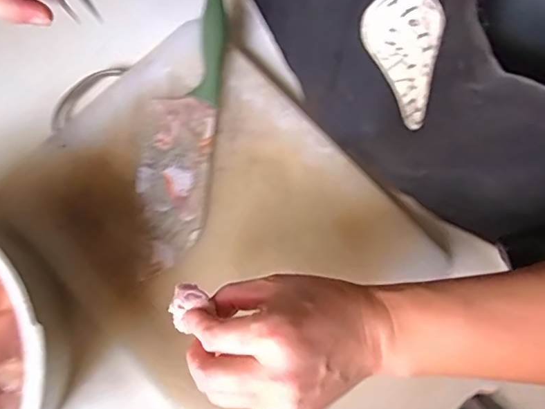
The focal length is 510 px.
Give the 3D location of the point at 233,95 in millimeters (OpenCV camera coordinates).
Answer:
(-39, -107, 497)

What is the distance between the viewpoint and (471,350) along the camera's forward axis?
0.33 m

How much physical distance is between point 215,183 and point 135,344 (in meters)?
0.17

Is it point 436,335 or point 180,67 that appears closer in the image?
point 436,335

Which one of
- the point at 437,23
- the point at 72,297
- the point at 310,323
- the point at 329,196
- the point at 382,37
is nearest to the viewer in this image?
the point at 437,23

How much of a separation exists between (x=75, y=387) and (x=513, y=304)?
1.198 ft

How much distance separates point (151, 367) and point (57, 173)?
7.89 inches

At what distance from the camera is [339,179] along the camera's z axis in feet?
1.66

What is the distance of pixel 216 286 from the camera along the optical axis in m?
0.47

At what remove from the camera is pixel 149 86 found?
48.8cm

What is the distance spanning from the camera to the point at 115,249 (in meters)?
0.46

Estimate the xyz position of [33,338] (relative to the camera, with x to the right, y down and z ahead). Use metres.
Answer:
(-0.157, 0.088, 0.324)

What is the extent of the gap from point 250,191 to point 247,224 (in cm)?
3.2

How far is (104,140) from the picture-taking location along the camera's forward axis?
1.564ft

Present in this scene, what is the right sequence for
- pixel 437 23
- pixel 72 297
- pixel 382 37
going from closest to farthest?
pixel 437 23, pixel 382 37, pixel 72 297

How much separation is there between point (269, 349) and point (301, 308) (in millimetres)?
34

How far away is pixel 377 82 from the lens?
1.010 feet

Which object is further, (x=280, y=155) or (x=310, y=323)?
(x=280, y=155)

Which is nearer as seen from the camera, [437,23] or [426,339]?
[437,23]

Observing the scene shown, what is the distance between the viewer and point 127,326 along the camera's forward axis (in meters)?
0.46

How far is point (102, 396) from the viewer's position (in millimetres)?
468

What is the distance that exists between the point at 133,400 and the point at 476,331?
305 millimetres

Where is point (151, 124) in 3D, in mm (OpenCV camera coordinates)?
(-119, -78, 482)
